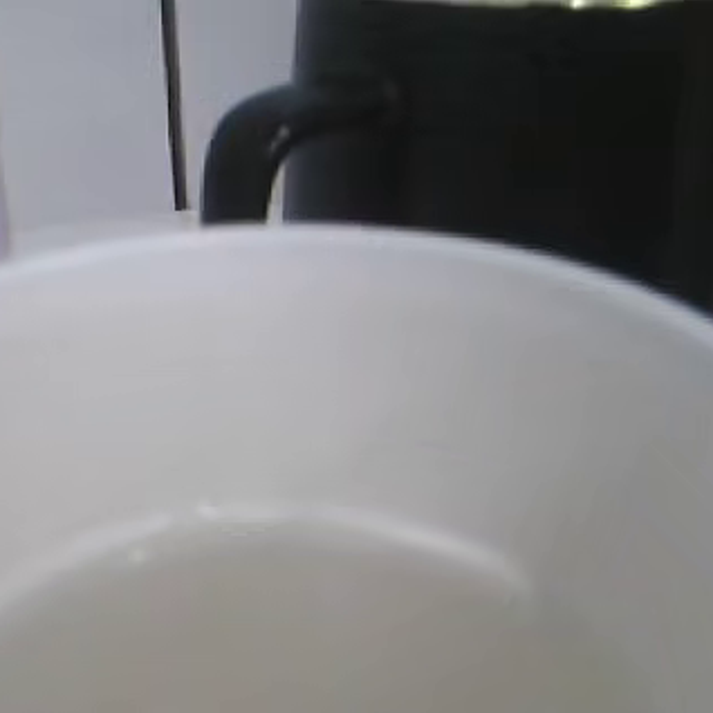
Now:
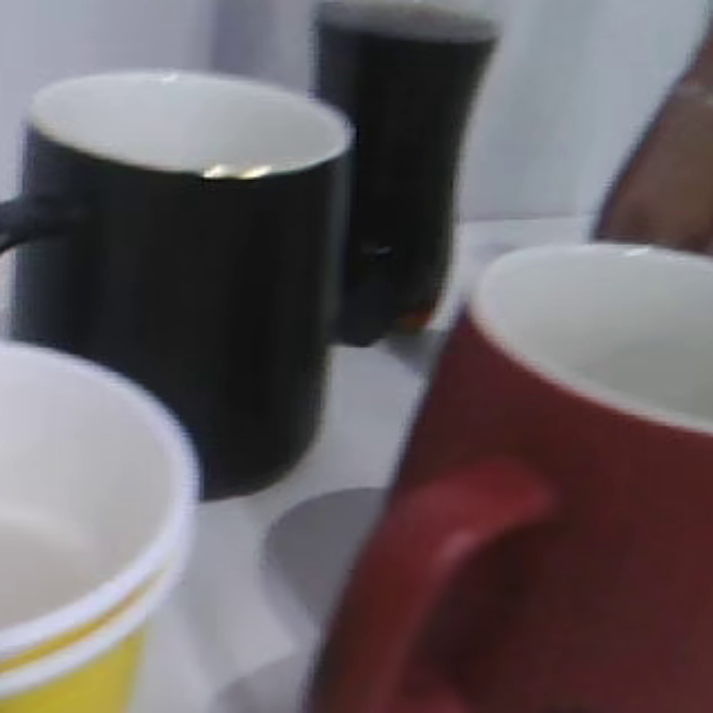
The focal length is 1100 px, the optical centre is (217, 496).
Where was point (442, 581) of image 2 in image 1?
out of view
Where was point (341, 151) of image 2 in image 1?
out of view
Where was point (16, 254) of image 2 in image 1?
[297, 167]
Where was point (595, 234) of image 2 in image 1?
out of view
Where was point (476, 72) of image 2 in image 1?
out of view
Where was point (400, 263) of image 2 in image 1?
out of view
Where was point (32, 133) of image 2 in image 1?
out of view
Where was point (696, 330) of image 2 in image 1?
out of view
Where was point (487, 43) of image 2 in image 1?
out of view
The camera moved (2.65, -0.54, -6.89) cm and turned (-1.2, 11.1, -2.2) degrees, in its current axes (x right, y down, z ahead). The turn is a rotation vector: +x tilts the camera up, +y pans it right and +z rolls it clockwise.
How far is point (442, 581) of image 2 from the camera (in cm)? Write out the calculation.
Match in image 1: out of view, so can't triangulate
Depth ≈ 17.1 cm
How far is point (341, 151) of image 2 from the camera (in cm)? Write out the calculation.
Match in image 1: out of view, so can't triangulate
Depth ≈ 26.3 cm
